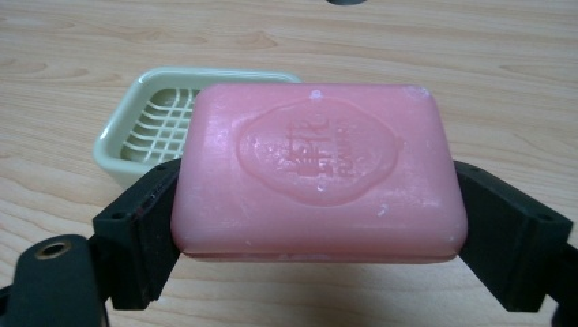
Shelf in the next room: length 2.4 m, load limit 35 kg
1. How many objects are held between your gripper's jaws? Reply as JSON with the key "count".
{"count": 1}
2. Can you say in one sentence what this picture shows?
A black gripper holds a pink bar of soap above a light wood-grain surface, with a pale green dish behind it.
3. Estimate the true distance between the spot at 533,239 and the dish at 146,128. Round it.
approx. 0.20 m
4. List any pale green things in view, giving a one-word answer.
Dish
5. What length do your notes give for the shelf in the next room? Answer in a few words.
2.4 m
